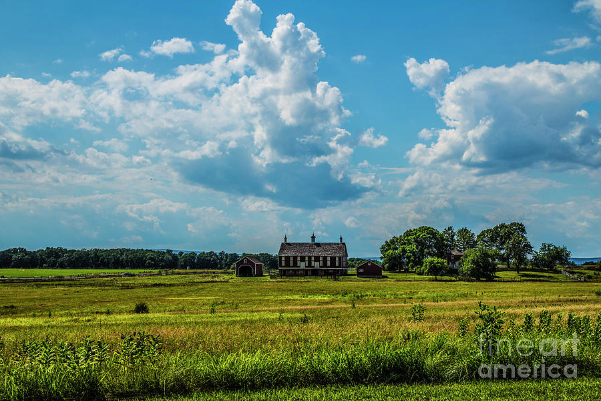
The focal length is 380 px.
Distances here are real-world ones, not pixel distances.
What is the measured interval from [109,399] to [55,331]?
14334 millimetres

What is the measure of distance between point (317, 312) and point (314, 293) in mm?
22159

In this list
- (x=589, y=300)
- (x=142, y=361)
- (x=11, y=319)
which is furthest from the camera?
(x=589, y=300)

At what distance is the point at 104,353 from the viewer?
34.6 ft

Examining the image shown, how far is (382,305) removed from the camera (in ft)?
114

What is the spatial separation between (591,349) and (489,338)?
9.63ft

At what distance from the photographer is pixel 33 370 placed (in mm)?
10047

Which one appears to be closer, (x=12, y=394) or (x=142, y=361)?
(x=12, y=394)

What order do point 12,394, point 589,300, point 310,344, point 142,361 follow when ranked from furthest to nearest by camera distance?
1. point 589,300
2. point 310,344
3. point 142,361
4. point 12,394

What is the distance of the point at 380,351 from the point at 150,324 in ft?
56.8

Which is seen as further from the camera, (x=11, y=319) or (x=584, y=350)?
(x=11, y=319)

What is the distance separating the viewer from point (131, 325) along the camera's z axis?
22.6 m

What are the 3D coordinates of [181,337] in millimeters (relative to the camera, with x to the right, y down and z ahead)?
(-5137, 5885, 16312)

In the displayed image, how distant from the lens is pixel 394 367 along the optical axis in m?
10.3

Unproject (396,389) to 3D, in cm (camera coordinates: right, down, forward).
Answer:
(233, 456, 912)

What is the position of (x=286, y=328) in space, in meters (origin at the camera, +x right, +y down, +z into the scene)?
(-0.65, 6.04, 17.88)

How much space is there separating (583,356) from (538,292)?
155 feet

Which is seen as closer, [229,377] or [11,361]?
[229,377]

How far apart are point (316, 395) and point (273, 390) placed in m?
1.17

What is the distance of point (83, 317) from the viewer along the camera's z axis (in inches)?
1085

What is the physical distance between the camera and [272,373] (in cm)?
986

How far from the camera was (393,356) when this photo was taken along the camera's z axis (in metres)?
10.4

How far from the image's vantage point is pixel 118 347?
14070mm
